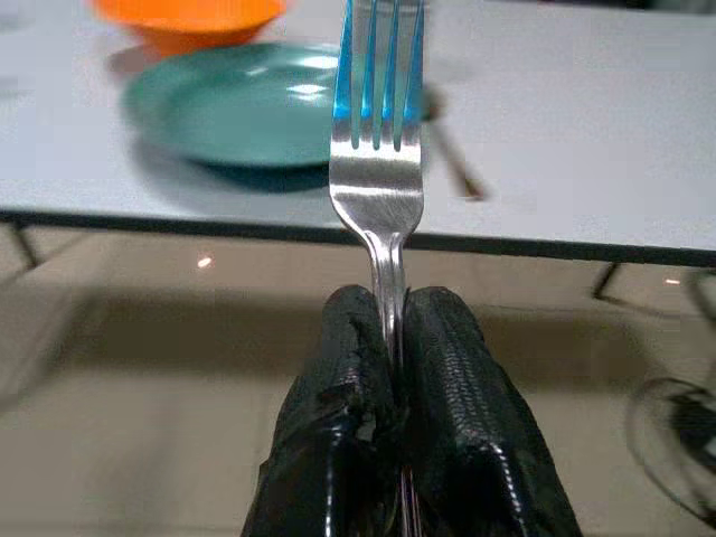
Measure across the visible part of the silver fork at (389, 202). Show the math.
Actual span ~ 2.4 cm
Opposite edges: (332, 202), (422, 202)
Span in the image = 422 - 332 = 90 px
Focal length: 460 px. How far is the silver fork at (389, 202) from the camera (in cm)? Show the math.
Distance = focal length * actual span / span in the image = 460 * 2.4 / 90 = 12.3 cm
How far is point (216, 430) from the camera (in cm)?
88.7
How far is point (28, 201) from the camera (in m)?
0.27
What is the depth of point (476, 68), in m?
0.50
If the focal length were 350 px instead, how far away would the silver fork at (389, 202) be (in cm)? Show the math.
Distance = focal length * actual span / span in the image = 350 * 2.4 / 90 = 9.3 cm
